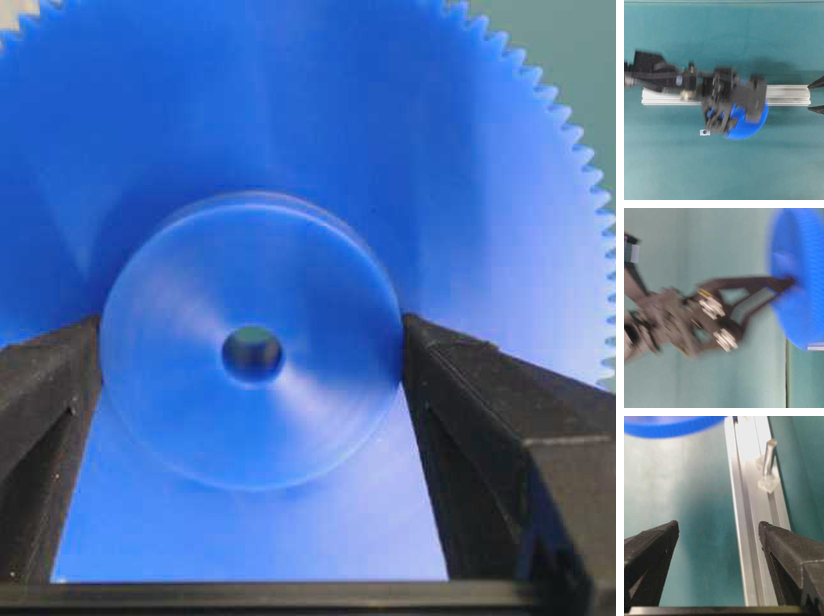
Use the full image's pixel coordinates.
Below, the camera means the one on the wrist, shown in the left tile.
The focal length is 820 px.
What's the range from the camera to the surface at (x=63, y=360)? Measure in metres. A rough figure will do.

~0.14 m

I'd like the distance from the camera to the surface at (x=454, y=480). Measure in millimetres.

~136 mm

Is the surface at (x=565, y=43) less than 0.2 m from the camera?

no

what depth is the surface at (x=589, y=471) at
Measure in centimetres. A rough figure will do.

~9 cm

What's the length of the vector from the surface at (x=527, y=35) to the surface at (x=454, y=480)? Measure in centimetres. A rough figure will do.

~20 cm

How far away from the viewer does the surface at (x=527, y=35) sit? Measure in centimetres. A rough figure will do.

~29 cm

